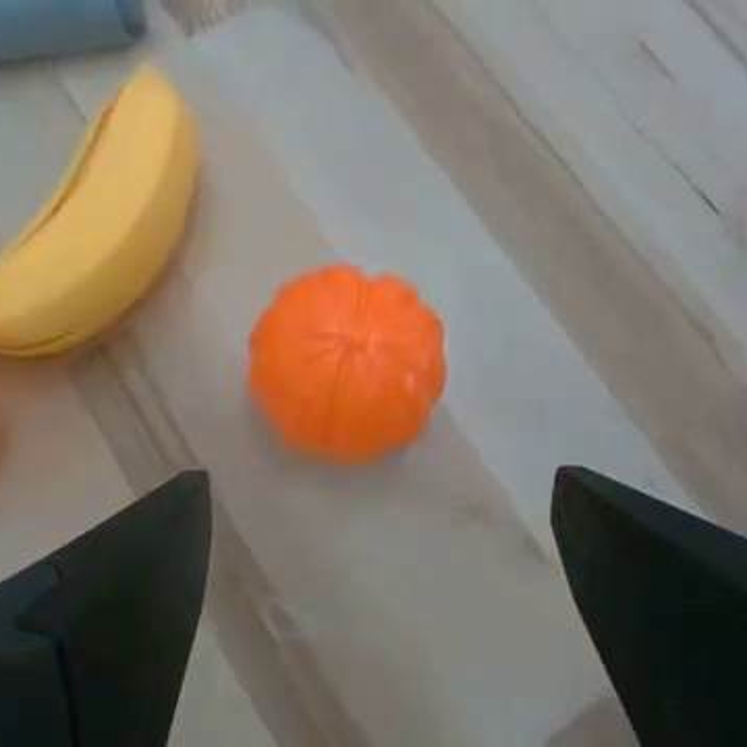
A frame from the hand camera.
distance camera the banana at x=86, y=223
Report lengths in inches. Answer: Looks like 6.9 in.
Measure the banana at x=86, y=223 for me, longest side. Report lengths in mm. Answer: I'd guess 84 mm.
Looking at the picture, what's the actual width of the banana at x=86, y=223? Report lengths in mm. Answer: 35 mm, roughly.
